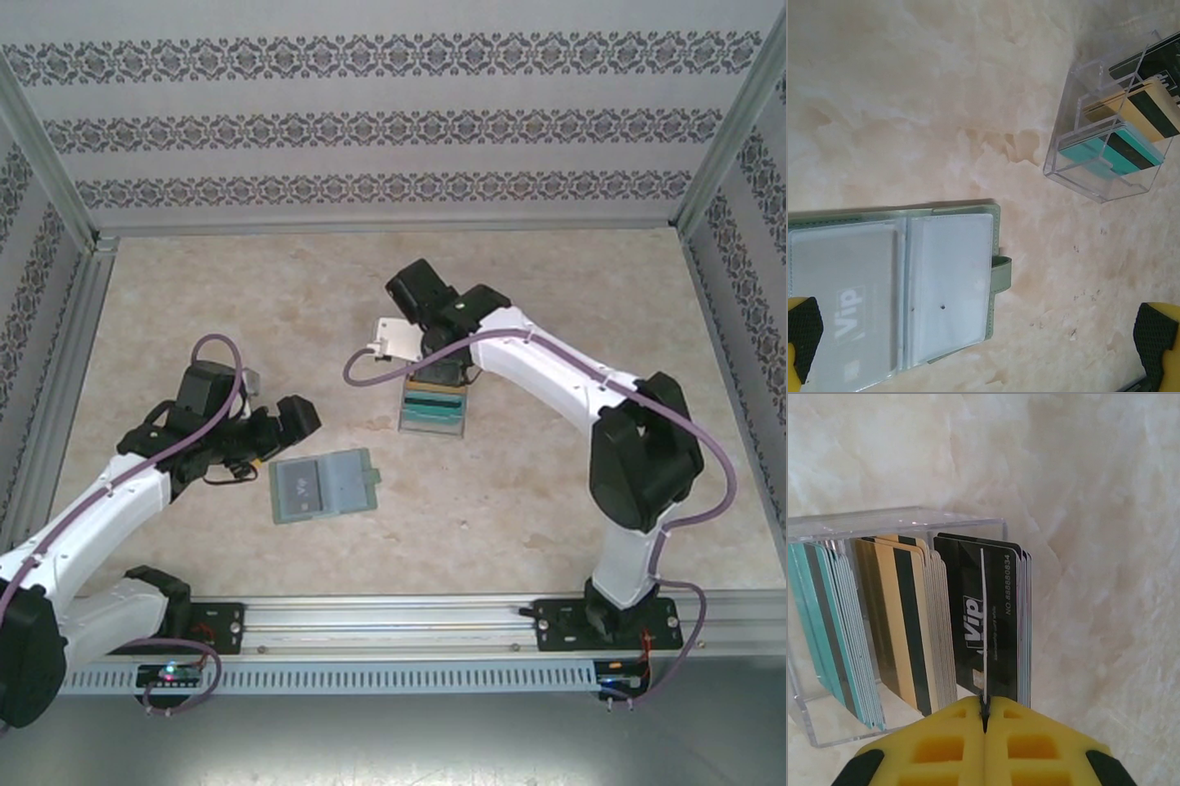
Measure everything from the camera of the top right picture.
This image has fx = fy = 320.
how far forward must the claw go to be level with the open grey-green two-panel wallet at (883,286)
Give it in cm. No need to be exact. approx. 7 cm
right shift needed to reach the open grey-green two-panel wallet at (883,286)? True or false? false
